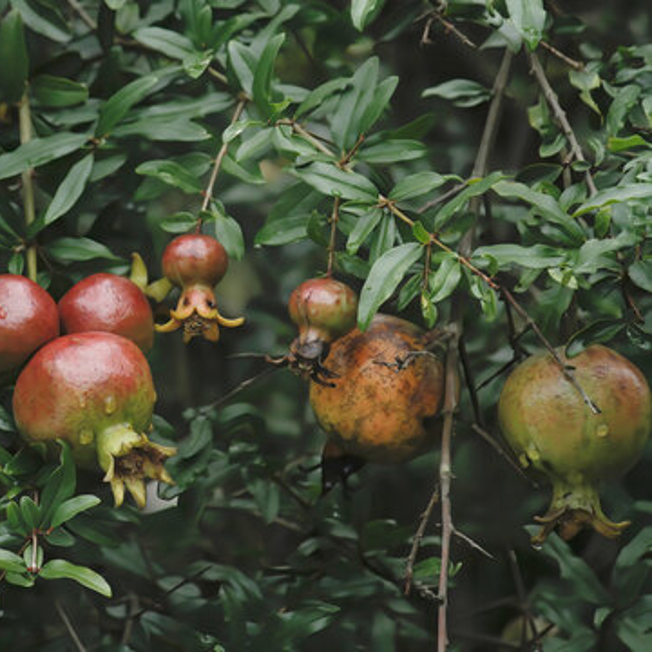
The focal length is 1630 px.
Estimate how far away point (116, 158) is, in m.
0.825
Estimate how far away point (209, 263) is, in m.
0.740
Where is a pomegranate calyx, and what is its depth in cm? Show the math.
Pixel: (576, 515)
Opposite edges: (535, 517), (631, 522)
Apparent size = √((631 - 535)² + (522 - 517)²) = 96 px
True size ≈ 4.3 cm
Depth = focal length × true size / apparent size = 1630 × 4.3 / 96 = 73.0 cm
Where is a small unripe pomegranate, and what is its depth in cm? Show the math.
Pixel: (95, 408)
Opposite edges: (44, 346), (163, 480)
Apparent size = √((163 - 44)² + (480 - 346)²) = 179 px
True size ≈ 7.8 cm
Depth = focal length × true size / apparent size = 1630 × 7.8 / 179 = 71.0 cm
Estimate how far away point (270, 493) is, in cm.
86.4
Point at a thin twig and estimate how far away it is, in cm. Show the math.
Pixel: (560, 116)
Opposite edges: (529, 51), (596, 192)
Apparent size = √((596 - 529)² + (192 - 51)²) = 156 px
True size ≈ 7.4 cm
Depth = focal length × true size / apparent size = 1630 × 7.4 / 156 = 77.3 cm
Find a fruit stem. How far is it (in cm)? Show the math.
Pixel: (28, 183)
Opposite edges: (24, 89), (33, 279)
Apparent size = √((33 - 24)² + (279 - 89)²) = 190 px
True size ≈ 9.7 cm
Depth = focal length × true size / apparent size = 1630 × 9.7 / 190 = 83.2 cm
